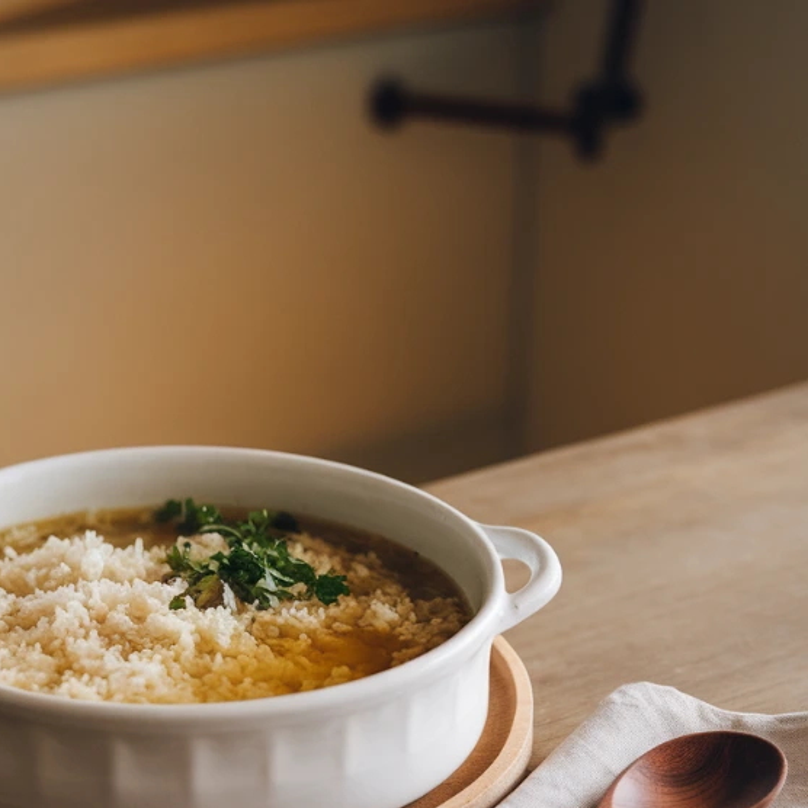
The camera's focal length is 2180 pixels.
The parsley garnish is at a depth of 80 cm.
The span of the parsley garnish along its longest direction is 8 cm.
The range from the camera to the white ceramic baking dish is 69 cm.
